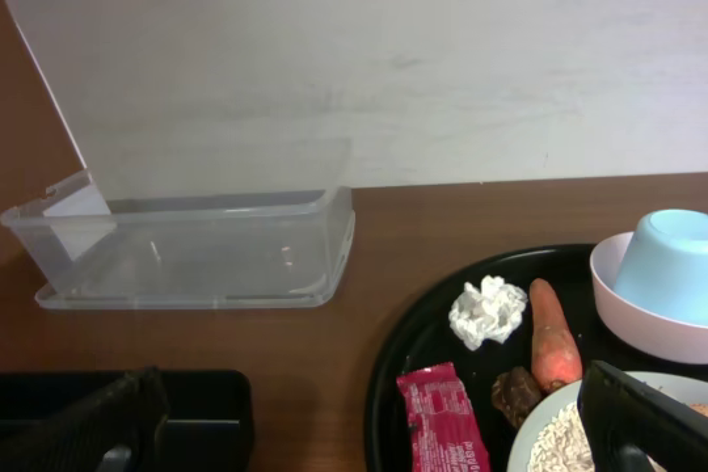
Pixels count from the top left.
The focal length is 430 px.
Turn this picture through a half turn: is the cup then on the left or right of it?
left

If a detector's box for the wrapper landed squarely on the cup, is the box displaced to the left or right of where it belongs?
right

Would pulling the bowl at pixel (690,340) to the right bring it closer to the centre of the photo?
no

